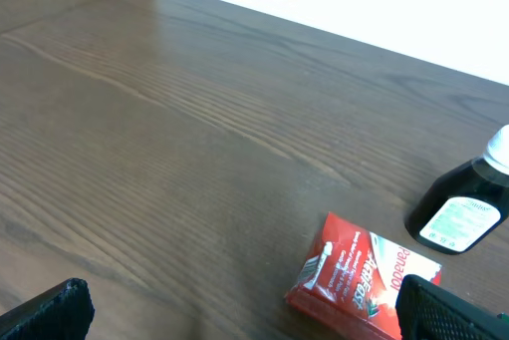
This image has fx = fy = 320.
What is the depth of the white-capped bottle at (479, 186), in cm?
22.4
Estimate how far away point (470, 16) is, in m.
0.467
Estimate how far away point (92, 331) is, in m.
0.205
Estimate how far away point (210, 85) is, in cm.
41.5
